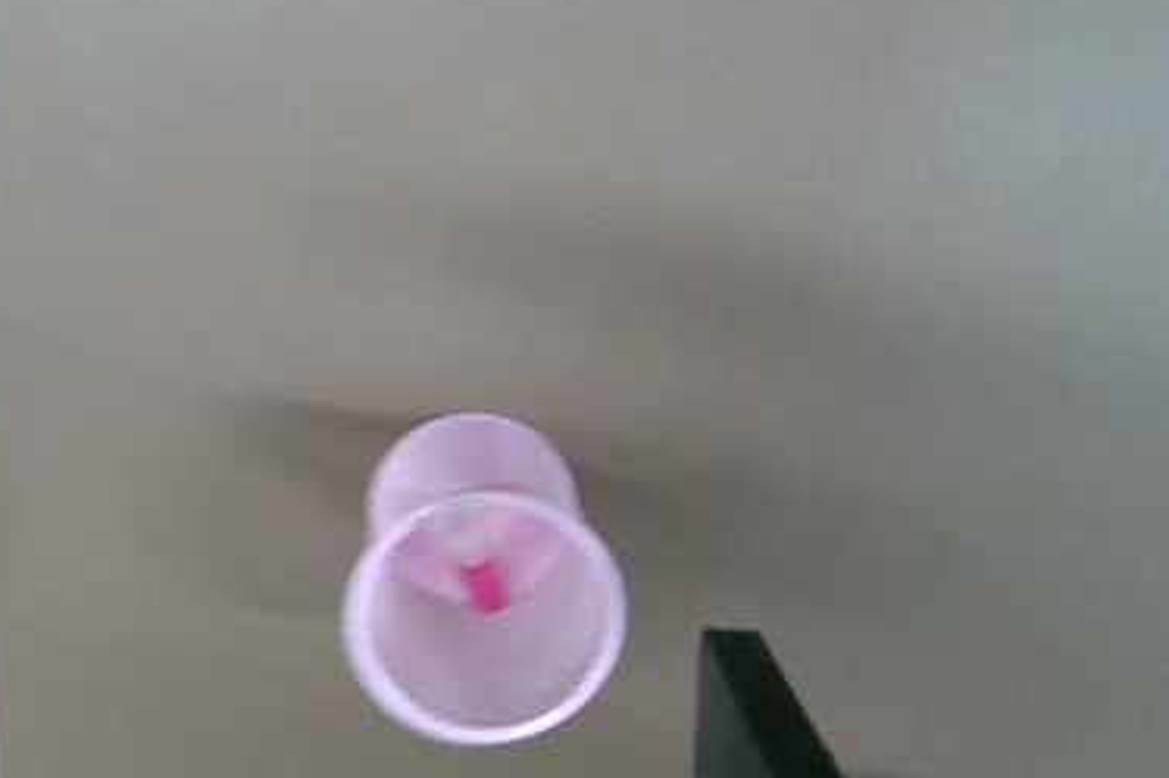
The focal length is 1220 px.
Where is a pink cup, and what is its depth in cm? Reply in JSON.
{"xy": [482, 613], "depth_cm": 47.8}
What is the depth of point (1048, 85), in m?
0.467
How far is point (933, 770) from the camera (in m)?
0.511
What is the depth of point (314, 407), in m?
0.489
